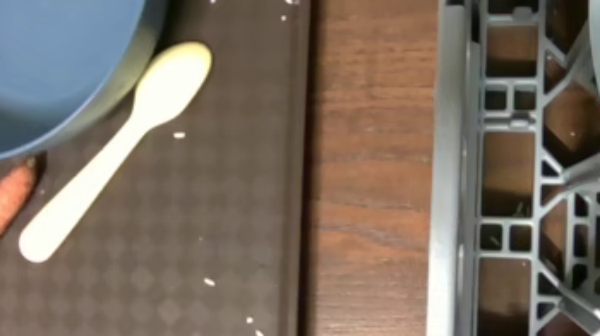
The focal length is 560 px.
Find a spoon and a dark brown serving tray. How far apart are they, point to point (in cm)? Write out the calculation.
Spoon: at (177, 72), depth ≈ 30.5 cm
Dark brown serving tray: at (162, 297), depth ≈ 31.2 cm
Offset in the image plane ≈ 12.5 cm
Depth offset = 31.2 - 30.5 = 0.7 cm
Total distance = √(offset in the image plane² + depth offset²) = √(12.5² + 0.7²) = 12.5 cm
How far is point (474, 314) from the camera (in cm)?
26.1
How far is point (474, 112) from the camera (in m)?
0.235
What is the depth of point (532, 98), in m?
0.268
